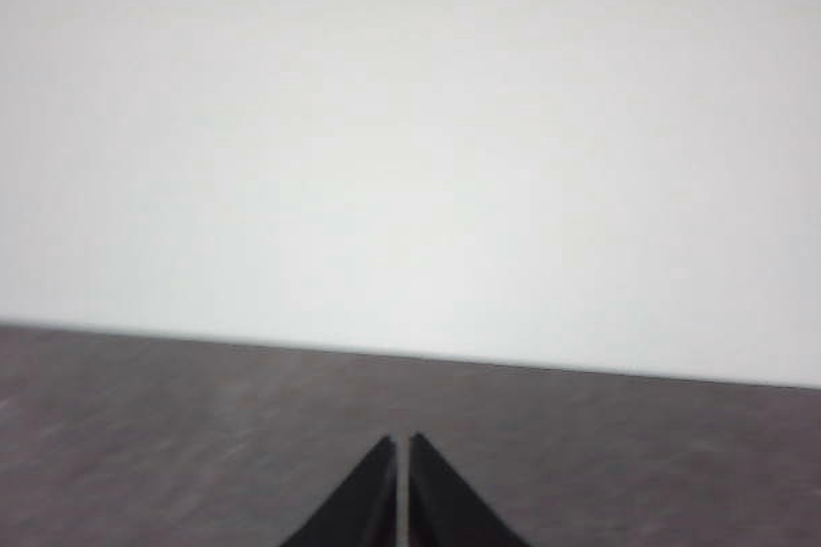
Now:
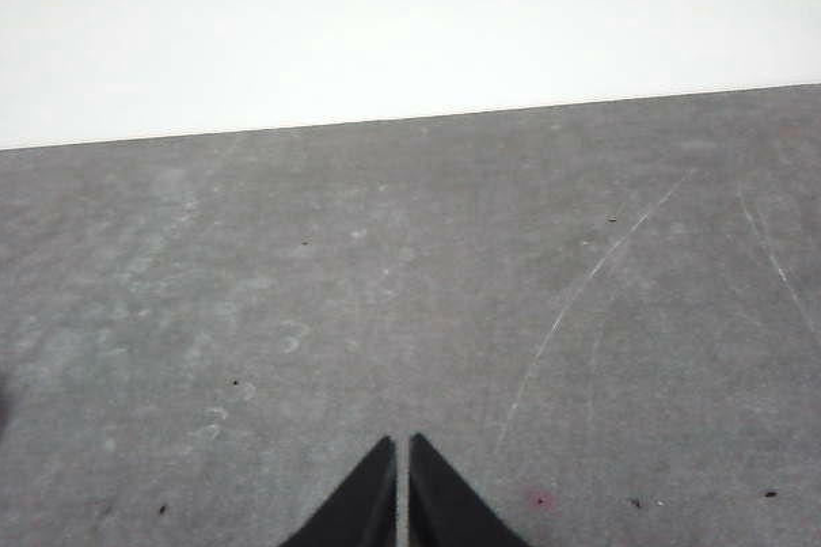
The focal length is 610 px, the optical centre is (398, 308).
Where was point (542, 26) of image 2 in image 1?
[573, 305]
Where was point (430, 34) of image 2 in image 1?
[475, 297]
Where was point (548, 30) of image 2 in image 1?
[578, 309]
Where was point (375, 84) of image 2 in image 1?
[421, 328]
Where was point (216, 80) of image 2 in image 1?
[284, 304]
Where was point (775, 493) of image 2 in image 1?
out of view
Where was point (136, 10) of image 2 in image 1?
[231, 242]
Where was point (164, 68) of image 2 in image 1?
[243, 288]
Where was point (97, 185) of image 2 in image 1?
[163, 390]
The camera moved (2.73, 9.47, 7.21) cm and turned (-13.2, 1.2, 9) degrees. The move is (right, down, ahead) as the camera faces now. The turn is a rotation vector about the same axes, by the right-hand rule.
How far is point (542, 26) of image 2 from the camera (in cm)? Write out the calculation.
Match in image 1: (573, 305)
Lens distortion: small
Without the rotation = (573, 305) rotated by (13.2, -1.2, -9) degrees = (551, 135)
Disparity in y = 135 - 26 = 109 px
Pixels from centre = 135 - 308 = -173 px
Depth = (focal length * move down - pixels from centre * move ahead) / disparity = (610 * 9.47 - (-173) * 7.21) / 109 = (5776.7 - (-1247.33)) / 109 = 7024.03 / 109 = 64.4 cm
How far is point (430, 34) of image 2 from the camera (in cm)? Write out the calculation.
Match in image 1: (475, 297)
Lens distortion: small
Without the rotation = (475, 297) rotated by (13.2, -1.2, -9) degrees = (450, 143)
Disparity in y = 143 - 34 = 109 px
Pixels from centre = 143 - 308 = -165 px
Depth = (focal length * move down - pixels from centre * move ahead) / disparity = (610 * 9.47 - (-165) * 7.21) / 109 = (5776.7 - (-1189.65)) / 109 = 6966.35 / 109 = 63.9 cm
